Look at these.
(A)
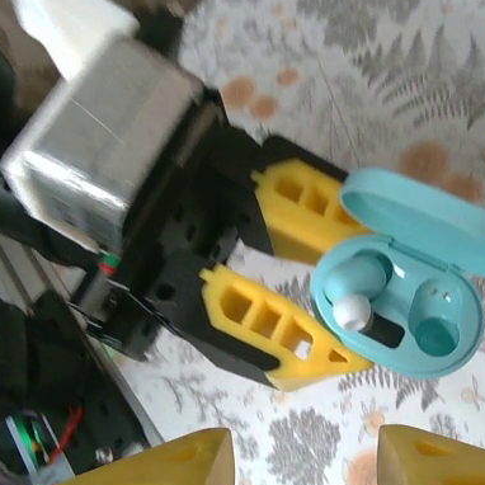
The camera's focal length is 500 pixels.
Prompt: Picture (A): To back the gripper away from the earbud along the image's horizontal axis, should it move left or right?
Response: left

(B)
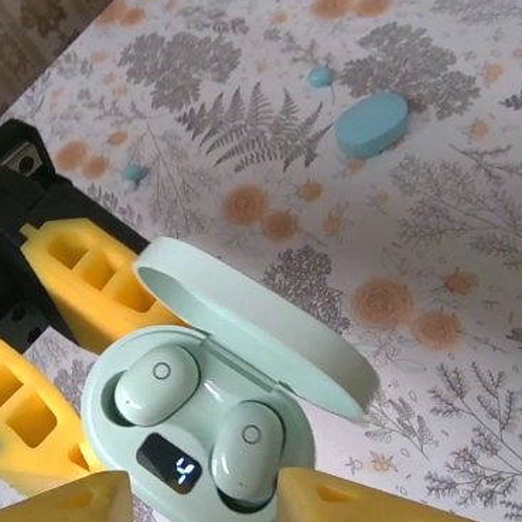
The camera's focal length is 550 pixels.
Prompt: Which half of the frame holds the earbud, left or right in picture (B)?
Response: left

